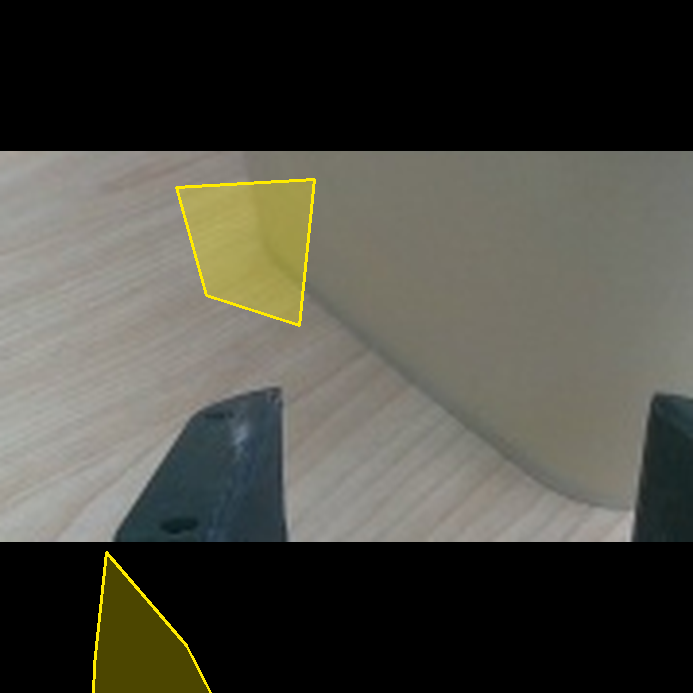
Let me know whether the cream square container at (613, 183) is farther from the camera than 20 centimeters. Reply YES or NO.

NO.

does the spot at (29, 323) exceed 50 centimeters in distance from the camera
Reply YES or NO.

NO.

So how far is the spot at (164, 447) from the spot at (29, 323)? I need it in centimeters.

5.8 centimeters.

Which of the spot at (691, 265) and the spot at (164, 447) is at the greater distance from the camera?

The spot at (164, 447).

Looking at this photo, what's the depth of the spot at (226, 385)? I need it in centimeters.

19.8 centimeters.

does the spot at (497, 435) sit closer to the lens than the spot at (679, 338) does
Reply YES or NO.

NO.

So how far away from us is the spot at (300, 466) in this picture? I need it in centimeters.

17.9 centimeters.

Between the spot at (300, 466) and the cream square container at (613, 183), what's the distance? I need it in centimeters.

9.1 centimeters.

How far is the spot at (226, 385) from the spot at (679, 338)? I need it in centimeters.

10.5 centimeters.

